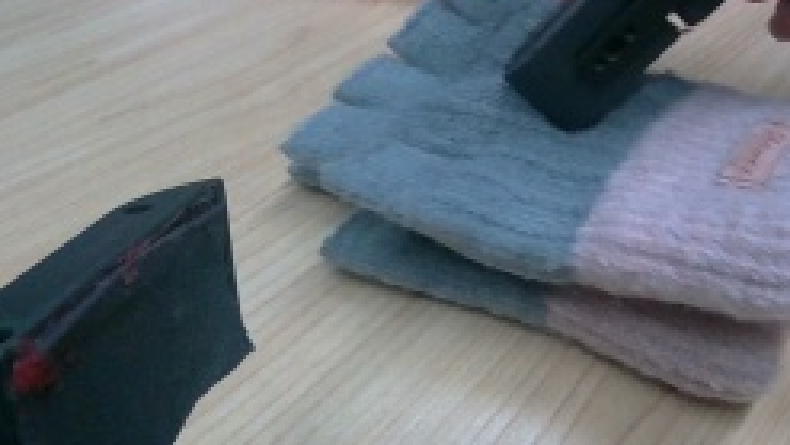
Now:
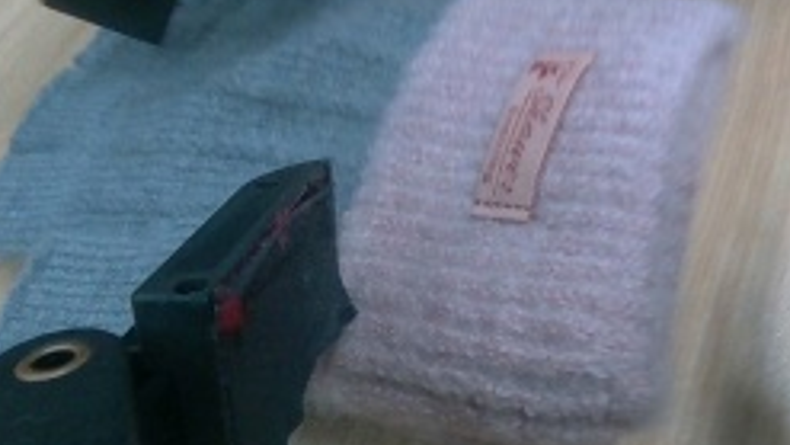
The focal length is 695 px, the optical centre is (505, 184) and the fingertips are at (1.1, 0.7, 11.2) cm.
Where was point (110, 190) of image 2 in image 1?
[418, 133]
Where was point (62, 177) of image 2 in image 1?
[377, 121]
